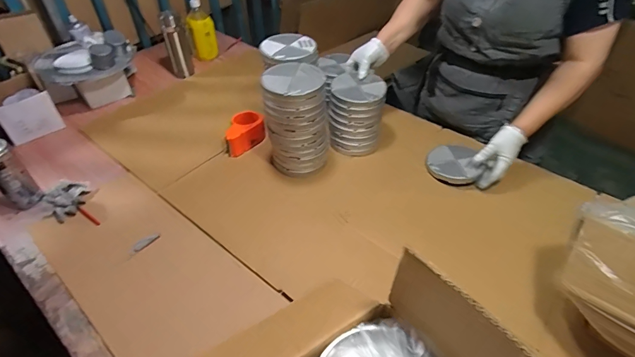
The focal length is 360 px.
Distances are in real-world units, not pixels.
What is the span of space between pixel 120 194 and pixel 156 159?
0.223m

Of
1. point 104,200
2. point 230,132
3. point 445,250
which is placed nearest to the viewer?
point 445,250

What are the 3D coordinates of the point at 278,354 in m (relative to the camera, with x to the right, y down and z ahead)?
(-0.045, 0.200, 0.412)

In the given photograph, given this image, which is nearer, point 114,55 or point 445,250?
point 445,250

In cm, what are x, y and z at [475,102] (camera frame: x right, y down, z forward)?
(40.4, -19.4, 92.8)

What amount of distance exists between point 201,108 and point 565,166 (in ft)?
5.876

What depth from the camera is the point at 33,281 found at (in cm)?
67.7

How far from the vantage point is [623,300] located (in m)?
0.480

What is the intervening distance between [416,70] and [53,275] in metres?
1.195

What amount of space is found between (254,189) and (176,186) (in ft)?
0.659

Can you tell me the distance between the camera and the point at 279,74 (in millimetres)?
771

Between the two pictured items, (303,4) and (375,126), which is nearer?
(375,126)

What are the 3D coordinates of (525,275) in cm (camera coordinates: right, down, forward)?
(39.2, 18.2, 68.4)

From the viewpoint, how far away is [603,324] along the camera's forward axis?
509 millimetres

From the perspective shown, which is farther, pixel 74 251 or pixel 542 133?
pixel 542 133

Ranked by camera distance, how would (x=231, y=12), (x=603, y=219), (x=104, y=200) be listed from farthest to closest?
(x=231, y=12) > (x=104, y=200) > (x=603, y=219)

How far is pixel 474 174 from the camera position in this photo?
2.752 feet

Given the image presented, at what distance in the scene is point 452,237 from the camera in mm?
739

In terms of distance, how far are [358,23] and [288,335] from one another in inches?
77.58

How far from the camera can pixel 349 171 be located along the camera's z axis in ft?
2.874

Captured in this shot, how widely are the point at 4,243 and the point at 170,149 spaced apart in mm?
425

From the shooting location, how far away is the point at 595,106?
1.734 m

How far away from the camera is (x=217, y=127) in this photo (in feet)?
3.528
